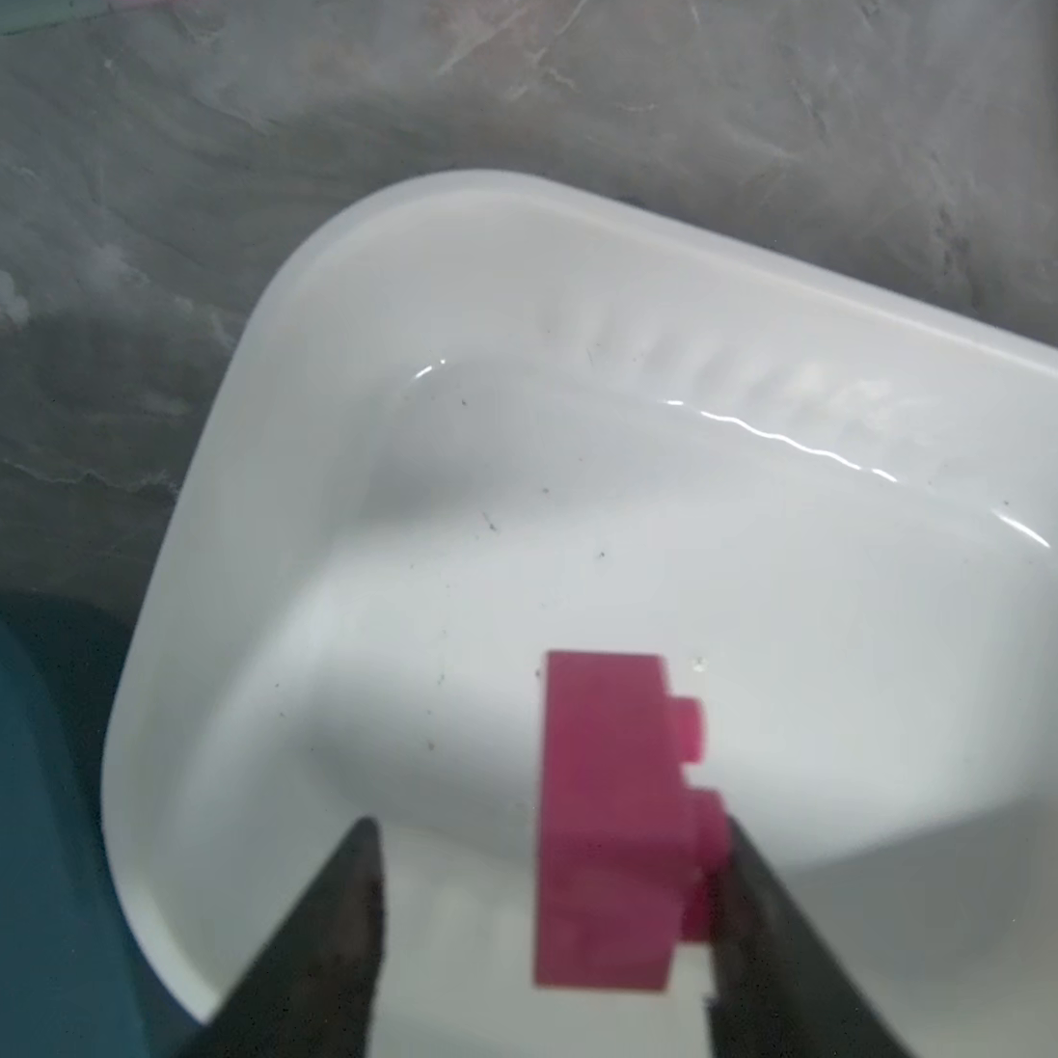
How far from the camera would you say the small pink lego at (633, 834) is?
Close to 7.4 centimeters.
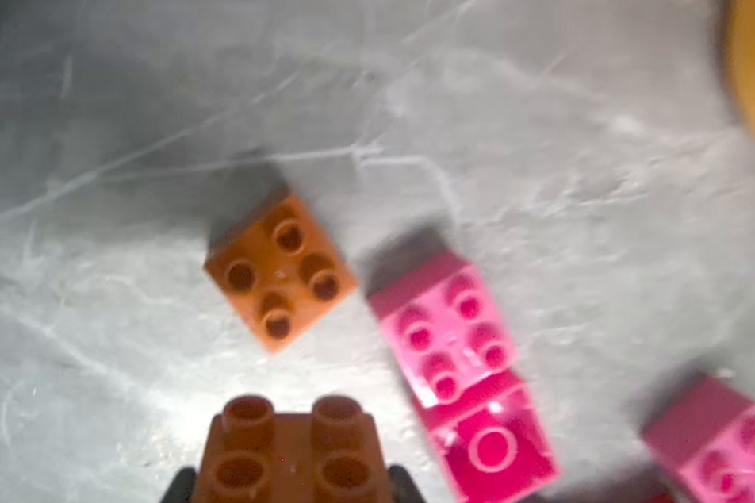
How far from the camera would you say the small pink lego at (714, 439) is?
Close to 16.6 centimeters.
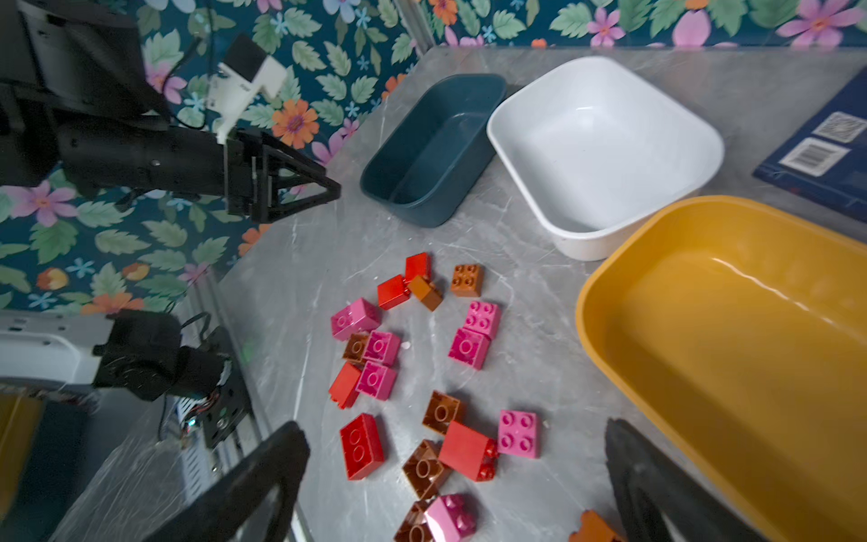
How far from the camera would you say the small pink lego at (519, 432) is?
Close to 26.0 centimeters.
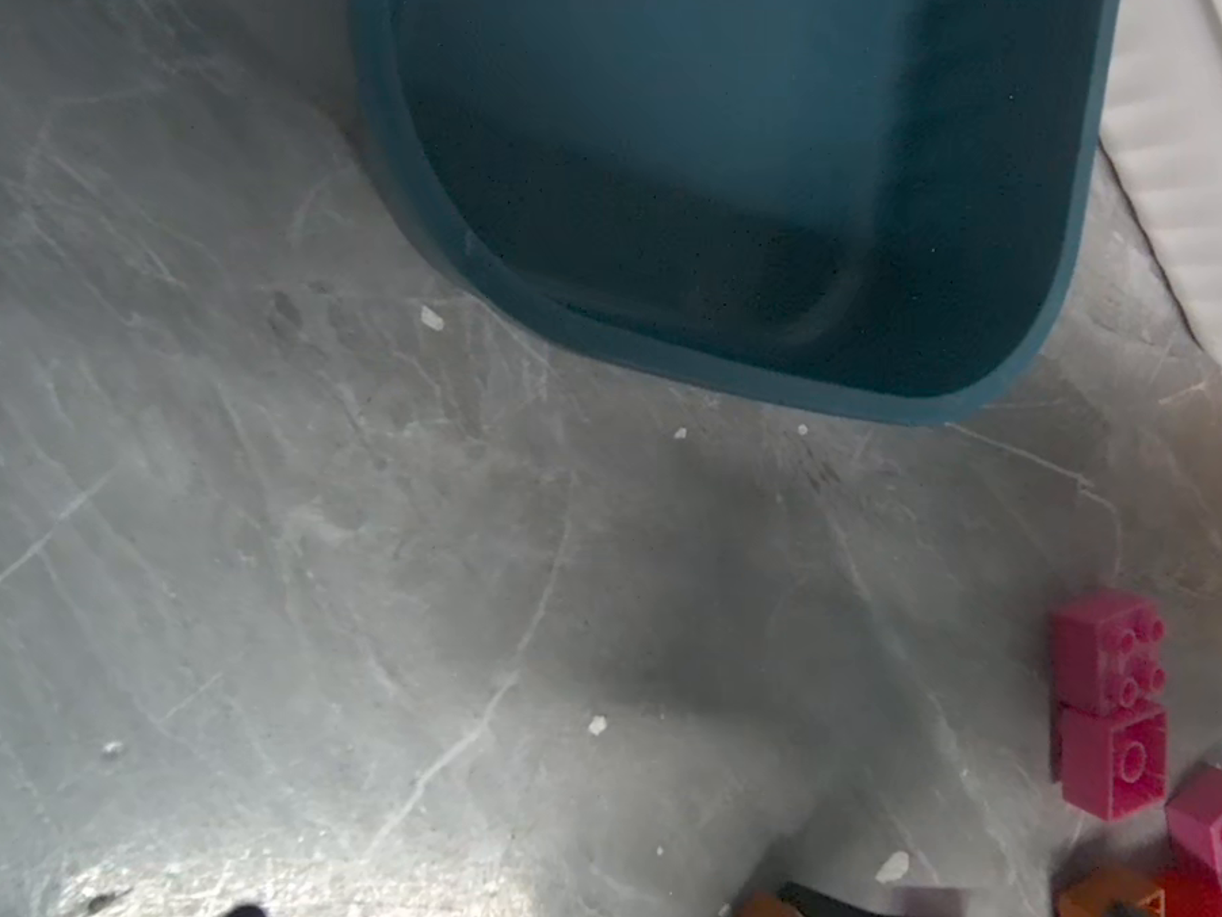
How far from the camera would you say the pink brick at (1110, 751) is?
Close to 30.1 centimeters.
